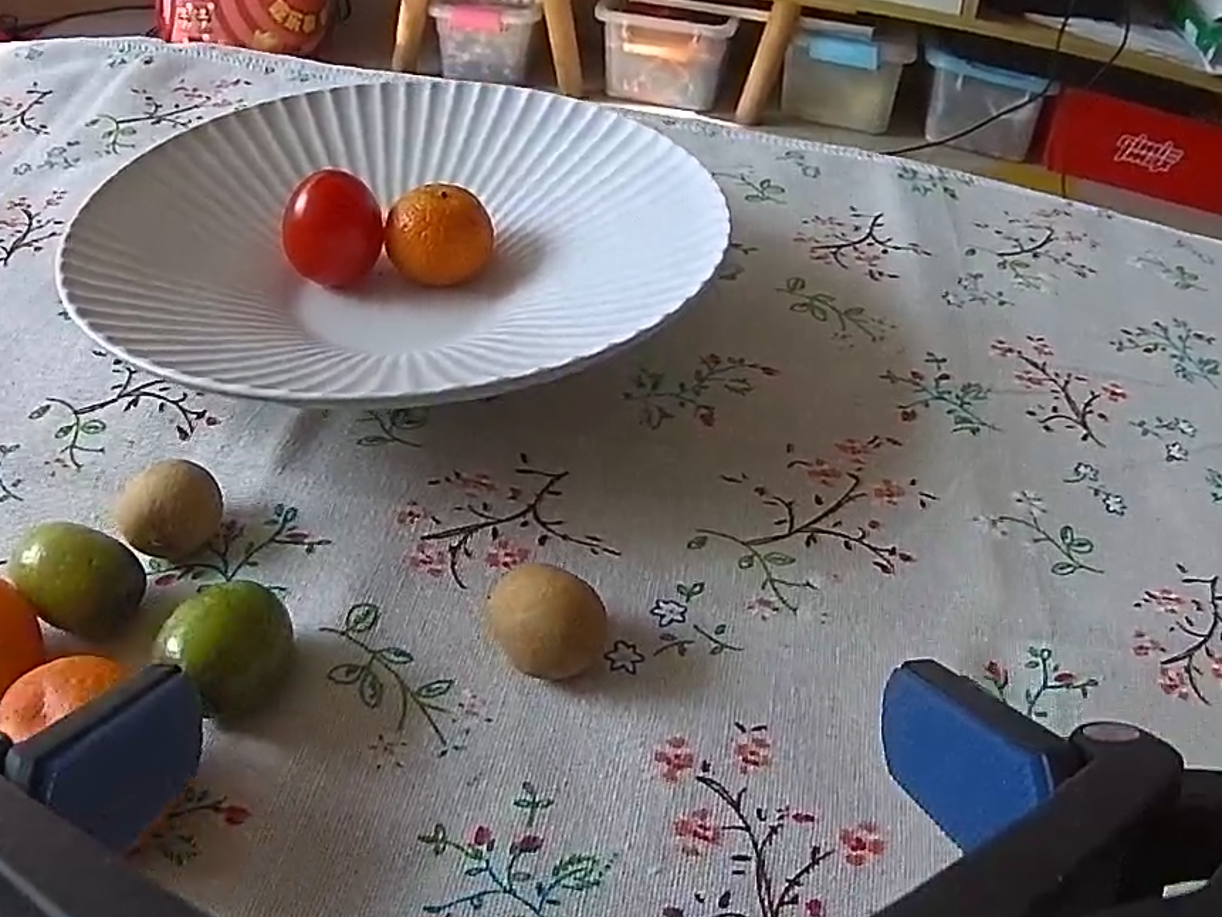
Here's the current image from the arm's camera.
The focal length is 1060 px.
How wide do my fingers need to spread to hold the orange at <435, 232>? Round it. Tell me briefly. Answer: To grasp the orange at <435, 232>, the gripper must open about 4 cm.
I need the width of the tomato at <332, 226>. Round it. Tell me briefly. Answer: The width of the tomato at <332, 226> is 3 cm.
